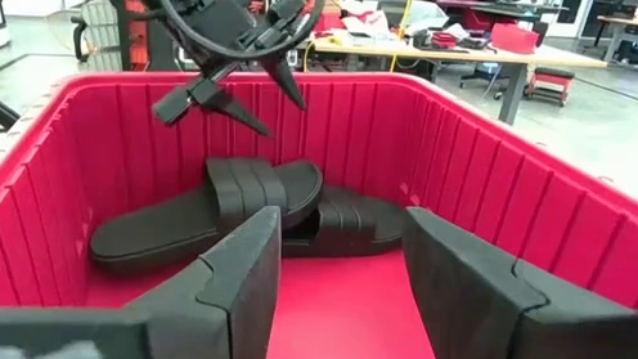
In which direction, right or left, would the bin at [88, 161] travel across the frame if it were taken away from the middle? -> Left.
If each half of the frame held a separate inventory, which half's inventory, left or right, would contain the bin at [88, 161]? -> Left.
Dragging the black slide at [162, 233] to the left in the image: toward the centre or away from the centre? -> Away from the centre.
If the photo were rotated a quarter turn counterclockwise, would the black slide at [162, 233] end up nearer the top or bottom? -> Bottom.
